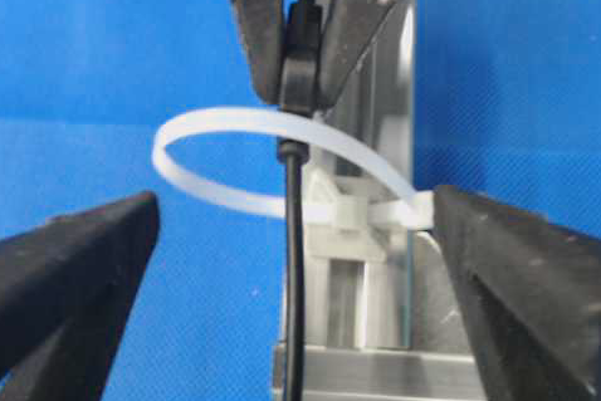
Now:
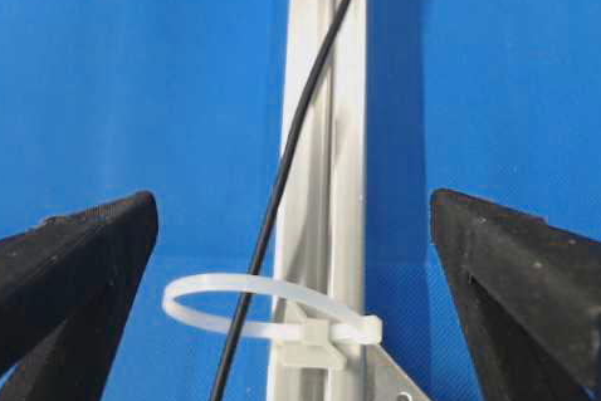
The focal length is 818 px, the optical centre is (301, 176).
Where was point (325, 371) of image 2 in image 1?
[360, 263]
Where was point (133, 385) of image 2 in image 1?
hidden
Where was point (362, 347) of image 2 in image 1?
[409, 235]
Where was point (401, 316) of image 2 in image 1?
hidden
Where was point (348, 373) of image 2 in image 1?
[391, 267]
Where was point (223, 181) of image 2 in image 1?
[230, 40]
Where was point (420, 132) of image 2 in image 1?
out of view
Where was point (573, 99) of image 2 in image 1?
out of view
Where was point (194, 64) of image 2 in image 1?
out of view
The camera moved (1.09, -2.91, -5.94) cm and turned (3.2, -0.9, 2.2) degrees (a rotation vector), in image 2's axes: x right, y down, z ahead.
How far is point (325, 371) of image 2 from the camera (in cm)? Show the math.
In image 1: (360, 263)
Lens distortion: small
With the camera's turn undone = (360, 263) rotated by (-3.2, 0.9, -2.2) degrees = (378, 307)
Parallax in y = 307 - 371 = -64 px
Pixels from centre = 307 - 176 = 131 px
Depth = (focal length * move down - pixels from centre * move ahead) / parallax = (818 * (-2.91) - 131 * (-5.94)) / (-64) = (-2380.38 - (-778.14)) / (-64) = -1602.24 / (-64) = 25.0 cm
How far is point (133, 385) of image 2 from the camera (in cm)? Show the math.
In image 1: hidden, so can't triangulate
Depth ~ 28.3 cm
